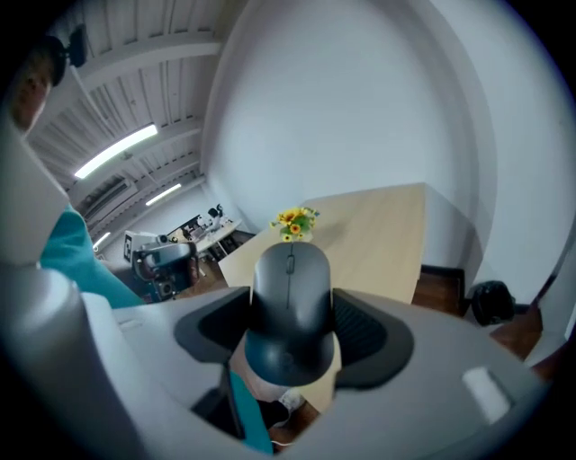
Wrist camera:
**Question:** I want to know how far the point at <323, 223> is from the camera.
**Answer:** approximately 0.72 metres

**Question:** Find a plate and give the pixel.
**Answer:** no plate in view

